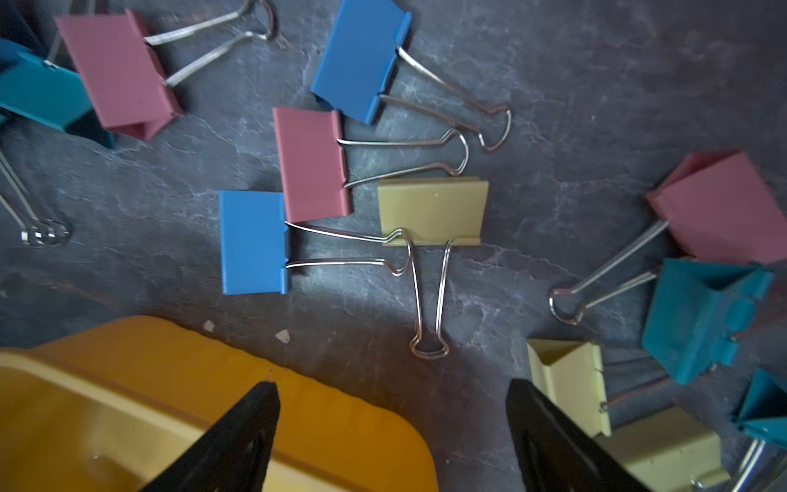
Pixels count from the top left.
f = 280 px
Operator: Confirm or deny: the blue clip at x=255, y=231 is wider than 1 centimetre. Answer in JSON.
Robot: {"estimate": true}
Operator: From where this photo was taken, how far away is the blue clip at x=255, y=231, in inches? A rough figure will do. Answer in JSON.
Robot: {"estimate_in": 6}
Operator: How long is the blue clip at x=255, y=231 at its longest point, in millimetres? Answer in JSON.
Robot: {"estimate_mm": 52}
